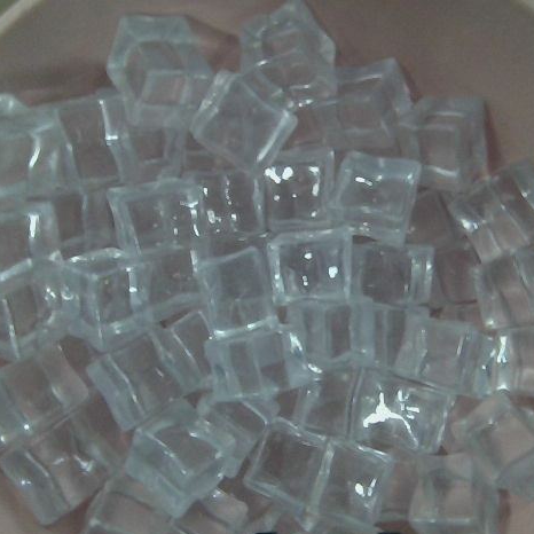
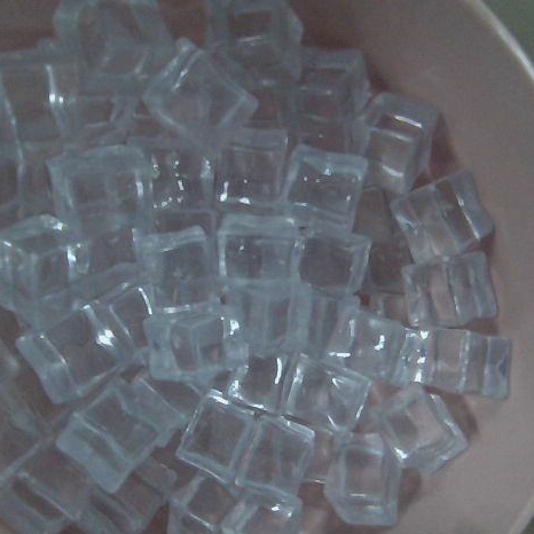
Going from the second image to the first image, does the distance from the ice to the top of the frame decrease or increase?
decrease
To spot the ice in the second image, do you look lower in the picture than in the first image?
yes
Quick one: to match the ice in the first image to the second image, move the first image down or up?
down
